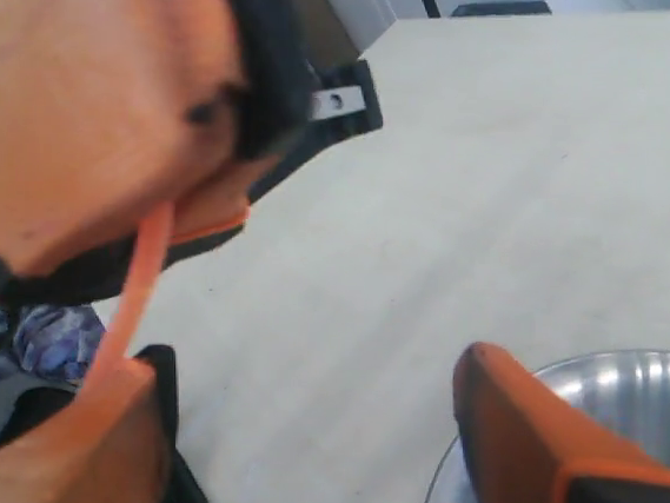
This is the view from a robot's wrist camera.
the point at (518, 92) distance from the point at (503, 472) (centimeters) = 68
estimated 3D distance, the point at (194, 73) to the plate near (634, 382) (centimeters) = 39
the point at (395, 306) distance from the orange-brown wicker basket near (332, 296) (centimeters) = Not found
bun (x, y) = Bun not found
